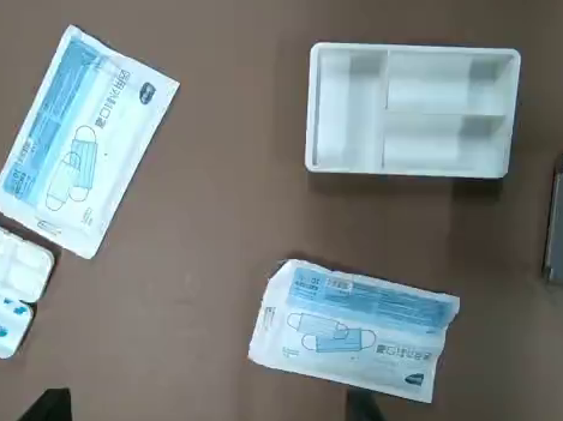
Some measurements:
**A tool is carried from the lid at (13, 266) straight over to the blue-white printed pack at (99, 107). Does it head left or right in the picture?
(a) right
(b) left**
(a) right

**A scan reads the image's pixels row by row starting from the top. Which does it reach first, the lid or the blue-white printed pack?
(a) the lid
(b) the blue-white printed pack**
(b) the blue-white printed pack

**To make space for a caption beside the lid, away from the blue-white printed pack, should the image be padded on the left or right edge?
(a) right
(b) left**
(b) left

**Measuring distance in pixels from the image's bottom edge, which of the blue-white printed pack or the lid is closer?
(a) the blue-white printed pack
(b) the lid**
(b) the lid

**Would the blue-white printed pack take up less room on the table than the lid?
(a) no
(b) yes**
(a) no

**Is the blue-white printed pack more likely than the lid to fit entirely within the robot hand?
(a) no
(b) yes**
(a) no

